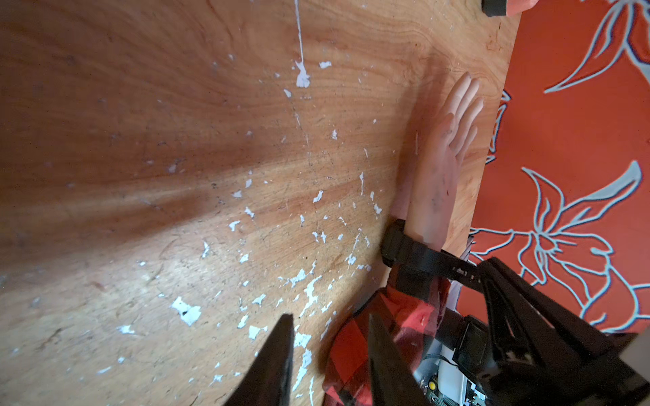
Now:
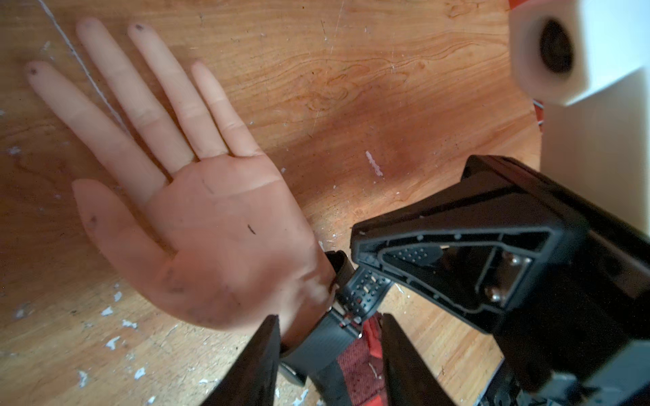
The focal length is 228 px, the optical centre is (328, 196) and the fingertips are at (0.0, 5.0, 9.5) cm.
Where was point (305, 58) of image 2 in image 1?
[416, 27]
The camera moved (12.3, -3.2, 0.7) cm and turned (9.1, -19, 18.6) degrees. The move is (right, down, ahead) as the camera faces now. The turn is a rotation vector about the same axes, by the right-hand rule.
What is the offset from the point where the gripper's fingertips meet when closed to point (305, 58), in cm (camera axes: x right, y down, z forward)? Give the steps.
In image 1: (416, 27)
Lens distortion: small
Corrected for the turn = (416, 27) rotated by (-9.1, 19, -18.6) degrees = (440, 26)
Shift in x = 440 - 305 = 135 px
Pixels from centre = 440 - 328 = 112 px
Depth = (focal length · move right - pixels from centre · move ahead) / shift = (228 · 12.3 - 112 · 0.7) / 135 = (2804.4 - 78.4) / 135 = 2726 / 135 = 20.2 cm
Right of the camera ≈ -2.1 cm
Down from the camera ≈ -11.6 cm
From the fingertips = (right, down, depth) - fingertips = (-2.1, -11.6, 20.2) - (0.0, 5.0, 9.5) = (-2.1, -16.6, 10.7) cm
Would closing now pinch that exact spot? no
